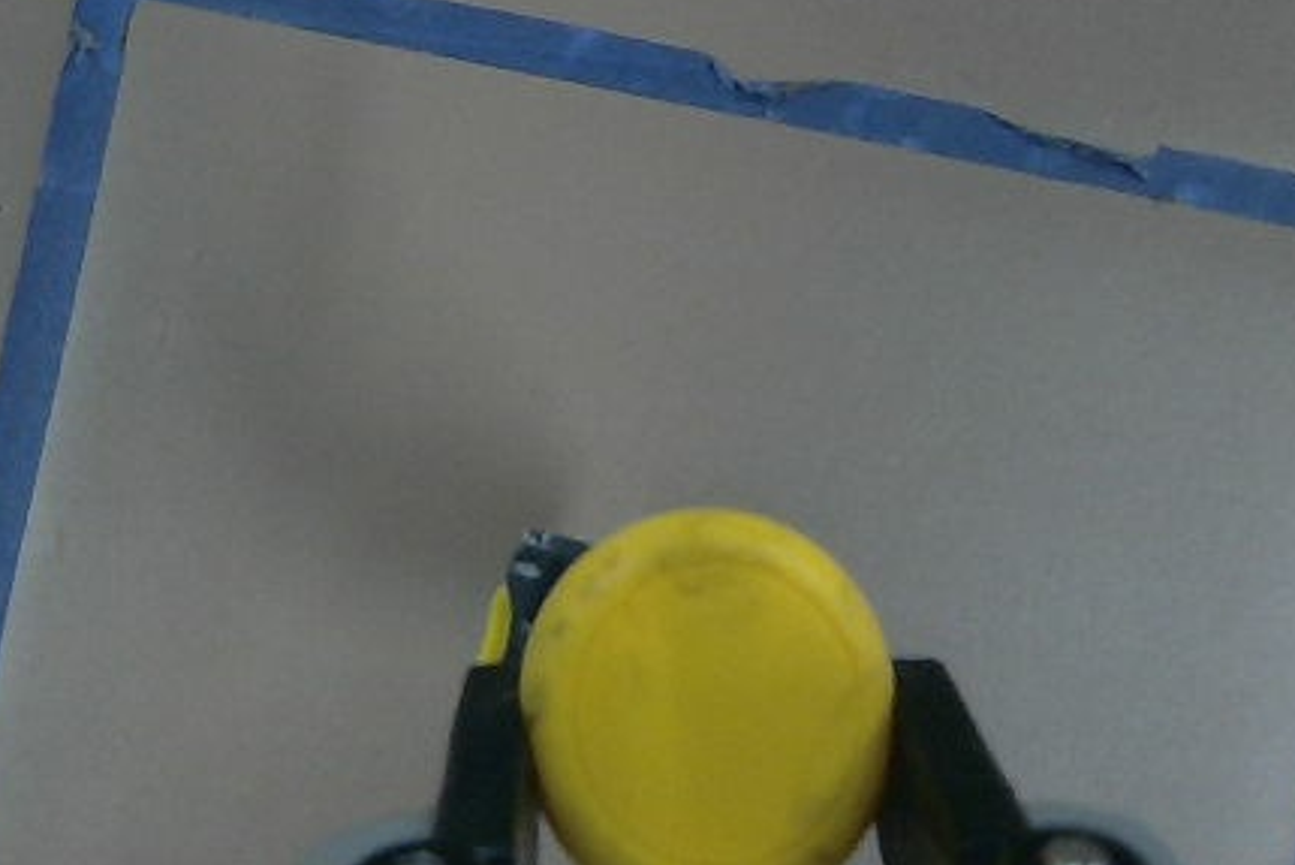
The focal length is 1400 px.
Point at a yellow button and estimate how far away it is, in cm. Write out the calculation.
Location: (703, 679)
Endpoints: (525, 715), (889, 715)
Apparent size = 889 - 525 = 364 px
True size ≈ 3.7 cm
Distance = focal length * true size / apparent size = 1400 * 3.7 / 364 = 14.2 cm
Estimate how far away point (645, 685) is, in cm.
14.2
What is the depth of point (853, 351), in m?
0.246
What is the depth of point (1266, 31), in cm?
25.4
